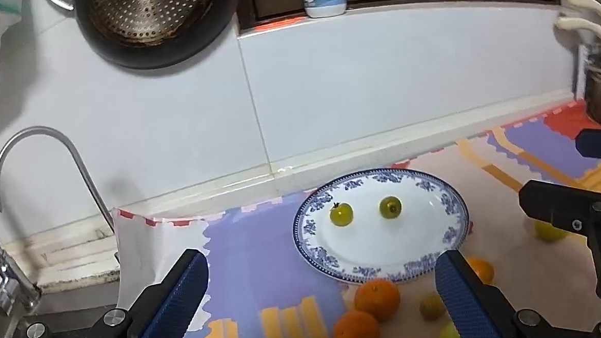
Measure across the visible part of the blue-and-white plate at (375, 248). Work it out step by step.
True size ≈ 21.6 cm
Edges: (293, 227), (469, 222)
Size in the image = √((469 − 293)² + (227 − 222)²) = 176 px
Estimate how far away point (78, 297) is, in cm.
34.9
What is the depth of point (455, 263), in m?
0.097
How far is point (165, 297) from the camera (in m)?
0.080
